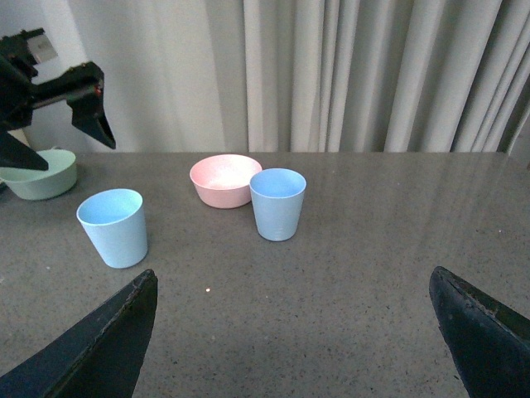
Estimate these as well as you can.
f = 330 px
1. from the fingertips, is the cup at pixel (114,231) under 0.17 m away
nope
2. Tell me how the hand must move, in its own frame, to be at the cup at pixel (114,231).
left by 0.186 m, down by 0.154 m and forward by 0.242 m
